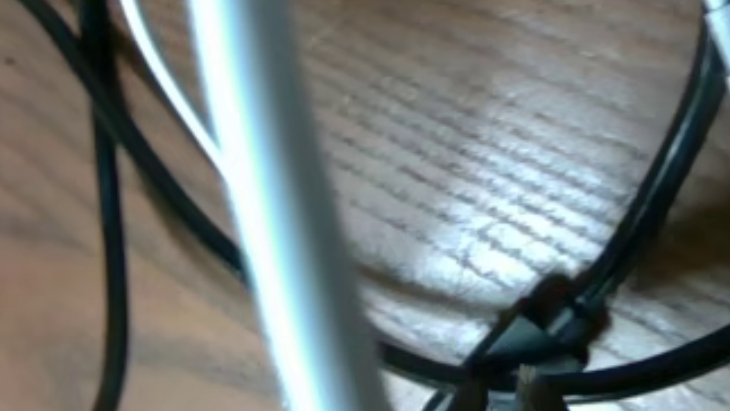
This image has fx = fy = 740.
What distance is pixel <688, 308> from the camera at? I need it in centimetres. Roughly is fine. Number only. 11
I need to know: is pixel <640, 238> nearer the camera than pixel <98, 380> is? yes
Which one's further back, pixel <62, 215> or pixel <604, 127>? pixel <62, 215>
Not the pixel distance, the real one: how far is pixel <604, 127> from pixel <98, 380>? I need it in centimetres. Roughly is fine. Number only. 14
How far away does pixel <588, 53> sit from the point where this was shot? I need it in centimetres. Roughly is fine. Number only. 11
